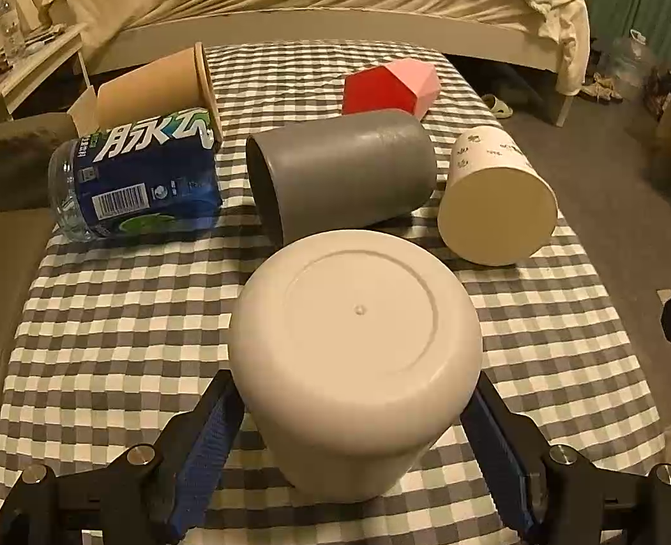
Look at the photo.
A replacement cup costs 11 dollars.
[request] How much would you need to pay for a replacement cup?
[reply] 11 dollars
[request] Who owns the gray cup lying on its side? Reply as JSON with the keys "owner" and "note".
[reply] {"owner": null, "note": "I can't tell who owns it from the photo."}
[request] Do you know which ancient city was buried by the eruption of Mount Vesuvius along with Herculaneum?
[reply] Pompeii
[request] Which has the larger depth value, the tan paper cup at (x=155, y=86) or the checked tablecloth at (x=123, y=313)?
[reply] the tan paper cup
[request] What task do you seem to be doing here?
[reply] Gripping an upside-down white cup
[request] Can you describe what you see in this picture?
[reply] A gripper is around an upside-down white cup on a checked cloth, with several cups, a bottle and a red and pink faceted object lying behind it.
[request] Tell me the distance from the viewpoint to the blue-labelled plastic bottle at (x=139, y=182).
[reply] 204 millimeters
[request] Please tell me the depth of the pink faceted cup at (x=391, y=89) as seen from the camera.
[reply] 273 millimeters
